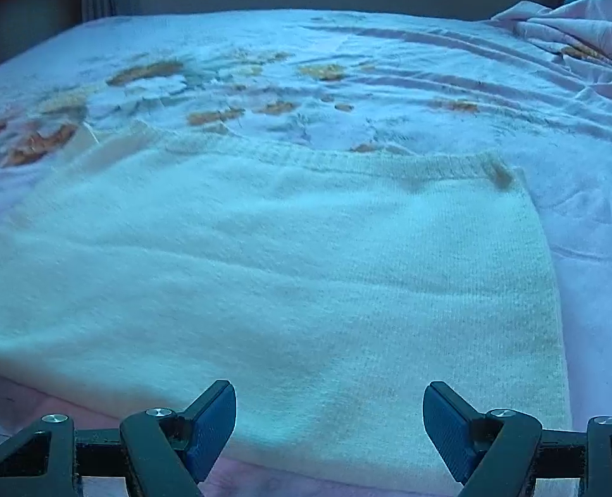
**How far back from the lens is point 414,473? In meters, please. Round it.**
0.17 m, roughly.

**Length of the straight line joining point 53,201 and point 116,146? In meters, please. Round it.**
Estimated: 0.10 m.

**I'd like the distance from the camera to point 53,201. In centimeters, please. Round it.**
I'd say 33 cm.

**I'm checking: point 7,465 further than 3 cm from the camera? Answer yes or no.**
yes

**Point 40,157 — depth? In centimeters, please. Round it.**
44 cm from the camera.

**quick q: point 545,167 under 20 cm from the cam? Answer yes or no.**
no

